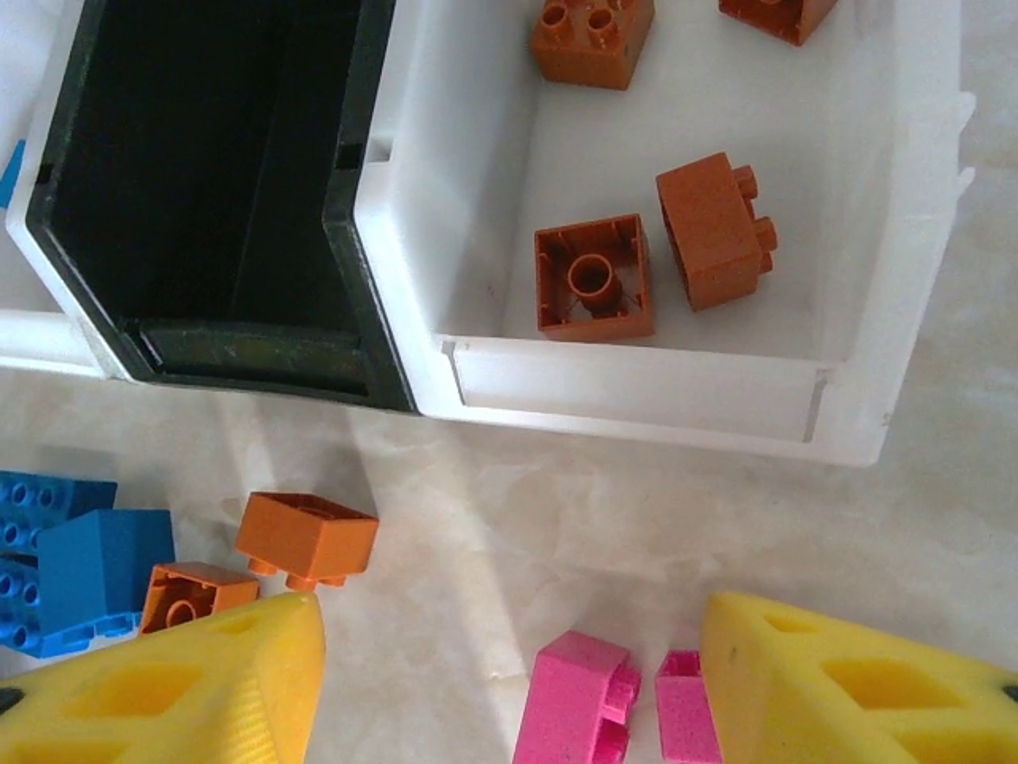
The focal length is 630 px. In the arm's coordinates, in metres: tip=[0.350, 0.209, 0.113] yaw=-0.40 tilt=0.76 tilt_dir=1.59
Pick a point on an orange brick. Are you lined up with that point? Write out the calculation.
Orange brick: at (309, 537)
Going straight down, the gripper lands at: (636, 580)
Error right in the image ≈ -0.093 m
Error up in the image ≈ 0.014 m
Image right, in the arm's axes = (cos(yaw), sin(yaw)) = (cos(-0.40), sin(-0.40)) = (0.921, -0.389)
Image up, in the arm's axes = (-sin(yaw), cos(yaw)) = (0.389, 0.921)
Move = error right × image right + error up × image up = -0.093 × (0.921, -0.389) + 0.014 × (0.389, 0.921) = (-0.080, 0.049) m
New position = tip + move = (0.350, 0.209) + (-0.080, 0.049) = (0.270, 0.258) m
Length of the move = √((-0.080)² + 0.049²) = 0.094 m
Lined up (within 0.02 m)? 0.094 ≥ 0.02, so no
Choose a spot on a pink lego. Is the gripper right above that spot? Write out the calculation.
Pink lego: at (584, 683)
Going straight down, the gripper lands at: (636, 580)
Error right in the image ≈ -0.009 m
Error up in the image ≈ -0.023 m
Image right, in the arm's axes = (cos(yaw), sin(yaw)) = (cos(-0.40), sin(-0.40)) = (0.921, -0.389)
Image up, in the arm's axes = (-sin(yaw), cos(yaw)) = (0.389, 0.921)
Move = error right × image right + error up × image up = -0.009 × (0.921, -0.389) + (-0.023) × (0.389, 0.921) = (-0.017, -0.018) m
New position = tip + move = (0.350, 0.209) + (-0.017, -0.018) = (0.333, 0.191) m
Length of the move = √((-0.017)² + (-0.018)²) = 0.025 m
Lined up (within 0.02 m)? 0.025 ≥ 0.02, so no
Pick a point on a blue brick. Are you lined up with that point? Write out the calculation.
Blue brick: at (97, 557)
Going straight down, the gripper lands at: (636, 580)
Error right in the image ≈ -0.183 m
Error up in the image ≈ 0.006 m
Image right, in the arm's axes = (cos(yaw), sin(yaw)) = (cos(-0.40), sin(-0.40)) = (0.921, -0.389)
Image up, in the arm's axes = (-sin(yaw), cos(yaw)) = (0.389, 0.921)
Move = error right × image right + error up × image up = -0.183 × (0.921, -0.389) + 0.006 × (0.389, 0.921) = (-0.166, 0.077) m
New position = tip + move = (0.350, 0.209) + (-0.166, 0.077) = (0.184, 0.286) m
Length of the move = √((-0.166)² + 0.077²) = 0.183 m
Lined up (within 0.02 m)? 0.183 ≥ 0.02, so no
